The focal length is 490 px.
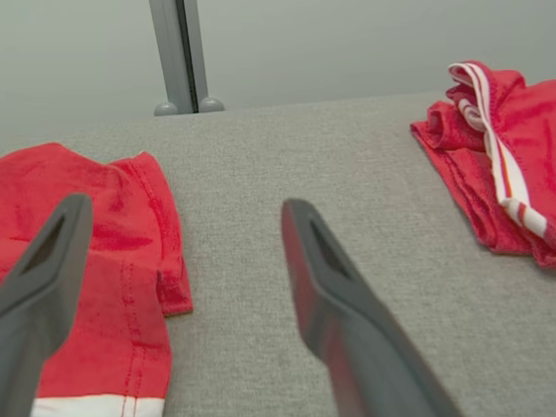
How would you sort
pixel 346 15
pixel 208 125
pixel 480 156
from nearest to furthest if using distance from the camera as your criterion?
pixel 480 156 < pixel 208 125 < pixel 346 15

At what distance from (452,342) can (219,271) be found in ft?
0.393

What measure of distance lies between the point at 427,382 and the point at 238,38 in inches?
26.48

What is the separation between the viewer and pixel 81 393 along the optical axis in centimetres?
20.0

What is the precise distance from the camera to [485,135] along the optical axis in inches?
13.17

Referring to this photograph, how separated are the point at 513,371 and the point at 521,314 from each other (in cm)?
3.3

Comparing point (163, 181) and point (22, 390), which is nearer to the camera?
point (22, 390)

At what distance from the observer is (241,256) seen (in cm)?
28.3

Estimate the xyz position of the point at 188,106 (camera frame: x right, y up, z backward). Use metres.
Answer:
(-0.142, 0.162, -0.745)

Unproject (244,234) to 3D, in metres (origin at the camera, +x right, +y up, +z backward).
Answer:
(-0.021, -0.016, -0.298)

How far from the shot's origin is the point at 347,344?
7.8cm

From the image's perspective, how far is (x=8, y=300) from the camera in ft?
0.233

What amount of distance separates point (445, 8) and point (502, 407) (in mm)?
588

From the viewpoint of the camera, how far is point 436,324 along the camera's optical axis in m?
0.250

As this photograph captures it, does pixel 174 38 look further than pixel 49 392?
Yes

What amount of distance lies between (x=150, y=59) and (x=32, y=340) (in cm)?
68.1

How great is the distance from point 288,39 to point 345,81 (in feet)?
0.354

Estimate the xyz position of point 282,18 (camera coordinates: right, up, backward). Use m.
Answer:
(0.006, 0.265, -0.669)

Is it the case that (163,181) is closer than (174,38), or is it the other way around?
(163,181)

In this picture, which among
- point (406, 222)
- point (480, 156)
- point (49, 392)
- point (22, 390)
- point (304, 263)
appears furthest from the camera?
point (480, 156)

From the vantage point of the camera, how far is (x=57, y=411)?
7.62 inches

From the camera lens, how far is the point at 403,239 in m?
0.294

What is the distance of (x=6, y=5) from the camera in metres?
0.623
